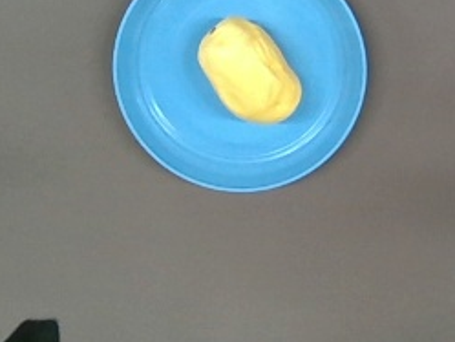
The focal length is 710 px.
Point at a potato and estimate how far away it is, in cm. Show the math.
Pixel: (249, 72)
Edge pixels: (218, 25), (280, 122)
Span in pixels = √((280 - 218)² + (122 - 25)²) = 115 px
Physical span ≈ 8.8 cm
Distance = focal length · physical span / span in pixels = 710 · 8.8 / 115 = 54.3 cm
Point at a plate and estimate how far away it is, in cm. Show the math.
Pixel: (176, 116)
Edge pixels: (114, 68), (366, 68)
Span in pixels = 366 - 114 = 252 px
Physical span ≈ 19.9 cm
Distance = focal length · physical span / span in pixels = 710 · 19.9 / 252 = 56.1 cm
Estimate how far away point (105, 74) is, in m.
0.576
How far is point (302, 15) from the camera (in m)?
0.566
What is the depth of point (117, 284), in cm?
61.6
